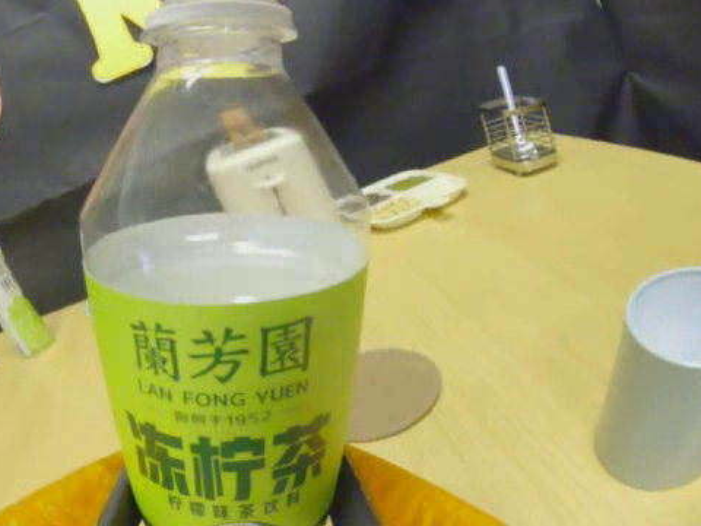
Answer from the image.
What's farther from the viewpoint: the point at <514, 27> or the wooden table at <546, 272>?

The point at <514, 27>.

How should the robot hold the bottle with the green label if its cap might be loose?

Keep it upright and grip it gently so that the liquid doesn't spill.

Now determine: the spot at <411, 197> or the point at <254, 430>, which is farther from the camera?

The spot at <411, 197>.

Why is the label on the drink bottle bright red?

The label on the bottle isn't red; it is bright green.

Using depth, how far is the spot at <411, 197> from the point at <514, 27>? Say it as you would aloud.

Fifty-four centimetres.

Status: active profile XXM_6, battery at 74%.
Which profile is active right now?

The active profile is XXM_6.

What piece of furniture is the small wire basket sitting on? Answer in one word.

Table

